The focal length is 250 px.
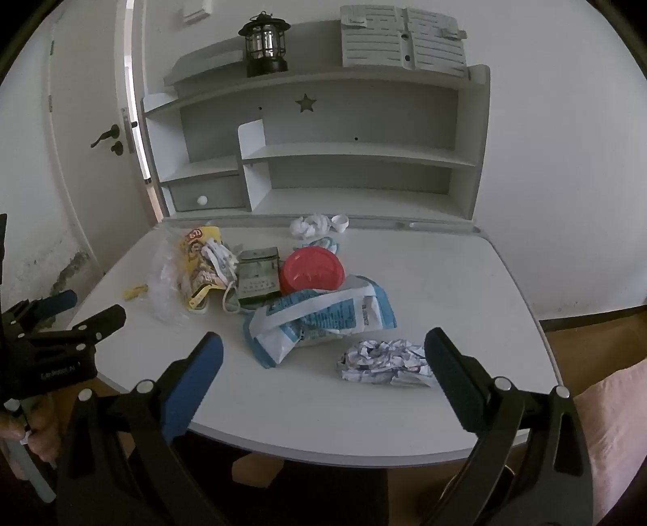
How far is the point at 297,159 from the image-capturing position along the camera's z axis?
45.1 cm

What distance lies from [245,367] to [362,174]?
0.522m

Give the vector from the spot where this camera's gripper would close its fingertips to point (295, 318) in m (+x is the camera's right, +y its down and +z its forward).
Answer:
(-0.030, 0.014, 0.106)

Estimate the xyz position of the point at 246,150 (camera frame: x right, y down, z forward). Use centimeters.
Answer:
(-16.9, -24.5, 47.2)

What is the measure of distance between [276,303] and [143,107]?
58.2 centimetres

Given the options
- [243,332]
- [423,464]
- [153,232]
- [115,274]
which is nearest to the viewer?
[423,464]

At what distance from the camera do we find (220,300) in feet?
1.057

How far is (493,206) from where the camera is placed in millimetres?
591

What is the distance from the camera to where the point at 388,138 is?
528mm

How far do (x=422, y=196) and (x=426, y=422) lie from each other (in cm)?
53.2

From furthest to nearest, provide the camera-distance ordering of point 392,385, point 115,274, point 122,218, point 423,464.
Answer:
1. point 122,218
2. point 115,274
3. point 392,385
4. point 423,464

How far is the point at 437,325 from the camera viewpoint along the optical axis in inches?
10.69

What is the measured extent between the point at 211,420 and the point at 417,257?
35.9cm

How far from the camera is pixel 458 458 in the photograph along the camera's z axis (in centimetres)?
14.7

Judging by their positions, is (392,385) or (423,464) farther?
(392,385)

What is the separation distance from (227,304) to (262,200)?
0.359m

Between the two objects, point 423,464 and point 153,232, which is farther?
point 153,232

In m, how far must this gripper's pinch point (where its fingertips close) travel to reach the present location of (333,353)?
0.138

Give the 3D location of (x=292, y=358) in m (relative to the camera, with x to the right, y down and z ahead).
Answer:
(-0.035, 0.099, 0.251)

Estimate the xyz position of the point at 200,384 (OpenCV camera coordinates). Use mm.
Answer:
(-48, 45, 78)

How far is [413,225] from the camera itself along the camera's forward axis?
0.458m

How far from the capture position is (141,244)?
464 millimetres

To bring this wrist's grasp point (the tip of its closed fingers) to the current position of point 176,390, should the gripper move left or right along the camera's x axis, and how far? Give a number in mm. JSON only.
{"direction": "left", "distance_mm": 50}

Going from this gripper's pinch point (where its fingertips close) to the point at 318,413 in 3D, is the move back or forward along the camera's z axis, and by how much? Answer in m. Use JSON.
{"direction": "forward", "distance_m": 0.072}

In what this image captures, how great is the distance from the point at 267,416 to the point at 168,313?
7.37 inches

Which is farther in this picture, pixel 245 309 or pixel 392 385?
pixel 245 309

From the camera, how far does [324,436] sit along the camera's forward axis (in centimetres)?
18.3
